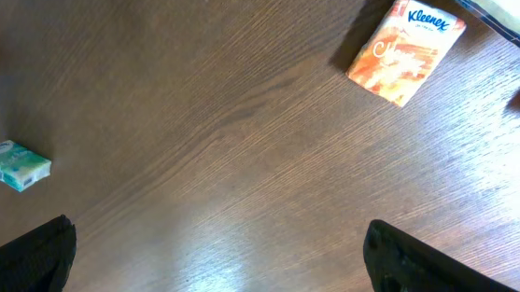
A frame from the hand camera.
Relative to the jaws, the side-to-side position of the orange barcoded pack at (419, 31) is 15.4 cm right.
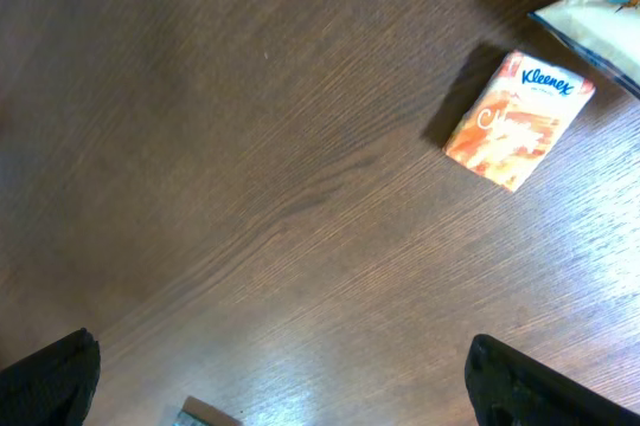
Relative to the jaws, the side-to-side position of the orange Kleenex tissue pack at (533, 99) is 15.4 cm right.
